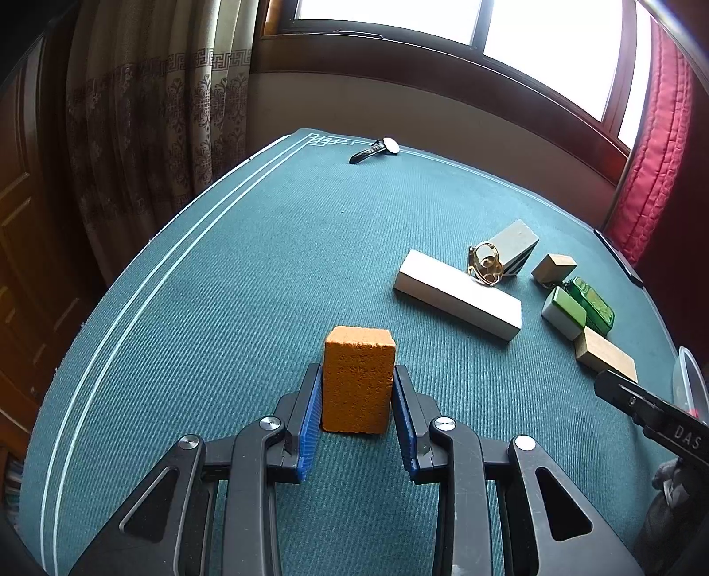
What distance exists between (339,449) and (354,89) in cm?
68.6

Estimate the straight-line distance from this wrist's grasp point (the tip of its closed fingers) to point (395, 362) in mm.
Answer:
25

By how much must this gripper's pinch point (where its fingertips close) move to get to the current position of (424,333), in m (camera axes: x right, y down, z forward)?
(0.041, -0.015, 0.028)

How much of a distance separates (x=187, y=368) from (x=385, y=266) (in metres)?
0.144

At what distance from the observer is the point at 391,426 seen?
118 mm

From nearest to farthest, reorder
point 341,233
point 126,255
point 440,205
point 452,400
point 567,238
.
point 452,400 → point 341,233 → point 440,205 → point 567,238 → point 126,255

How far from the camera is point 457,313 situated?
168mm

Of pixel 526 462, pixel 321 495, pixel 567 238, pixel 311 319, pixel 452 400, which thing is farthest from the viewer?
pixel 567 238

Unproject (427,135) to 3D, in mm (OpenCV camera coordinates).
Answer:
(172, -391, 548)

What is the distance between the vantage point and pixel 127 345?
0.116m

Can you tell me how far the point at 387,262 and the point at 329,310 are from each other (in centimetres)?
6.5

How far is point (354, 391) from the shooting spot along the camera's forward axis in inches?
4.29

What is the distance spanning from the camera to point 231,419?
4.19 inches

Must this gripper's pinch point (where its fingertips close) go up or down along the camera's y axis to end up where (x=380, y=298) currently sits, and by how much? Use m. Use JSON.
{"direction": "up", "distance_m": 0.035}

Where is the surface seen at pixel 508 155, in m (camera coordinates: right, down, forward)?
(0.378, -0.357, 0.527)

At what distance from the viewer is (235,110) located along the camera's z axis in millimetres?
525

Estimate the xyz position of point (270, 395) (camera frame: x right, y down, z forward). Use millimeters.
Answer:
(-40, 45, 119)

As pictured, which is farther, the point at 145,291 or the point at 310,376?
the point at 145,291

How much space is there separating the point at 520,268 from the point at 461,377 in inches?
5.23

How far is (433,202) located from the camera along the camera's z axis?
284 millimetres

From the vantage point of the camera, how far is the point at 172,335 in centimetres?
12.8

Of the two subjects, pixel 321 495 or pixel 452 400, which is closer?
pixel 321 495

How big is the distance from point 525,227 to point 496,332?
0.108 metres

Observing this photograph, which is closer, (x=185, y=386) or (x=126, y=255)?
(x=185, y=386)

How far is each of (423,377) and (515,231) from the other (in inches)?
6.30

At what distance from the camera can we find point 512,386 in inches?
5.54

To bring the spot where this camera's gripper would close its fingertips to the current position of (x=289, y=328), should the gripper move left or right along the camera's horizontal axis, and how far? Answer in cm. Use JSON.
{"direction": "left", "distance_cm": 3.6}
